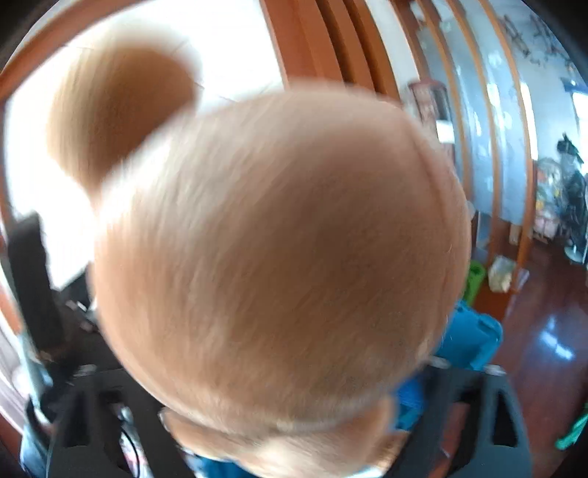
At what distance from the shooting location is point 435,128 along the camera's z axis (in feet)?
2.40

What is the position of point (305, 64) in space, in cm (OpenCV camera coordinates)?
(4.7, -58.3, 53.4)

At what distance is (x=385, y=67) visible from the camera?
53.8cm

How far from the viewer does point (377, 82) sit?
57.1 centimetres

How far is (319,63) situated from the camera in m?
0.53

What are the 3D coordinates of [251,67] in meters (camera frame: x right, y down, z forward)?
(-0.136, -0.628, 0.583)

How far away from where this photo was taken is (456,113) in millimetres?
674

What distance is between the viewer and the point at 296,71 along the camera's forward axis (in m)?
0.54

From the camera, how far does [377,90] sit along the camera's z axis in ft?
1.93

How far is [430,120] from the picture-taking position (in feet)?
2.38

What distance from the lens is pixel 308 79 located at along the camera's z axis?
0.56 meters

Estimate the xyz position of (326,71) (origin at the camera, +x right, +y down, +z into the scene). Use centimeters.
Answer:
(11.3, -56.1, 54.1)
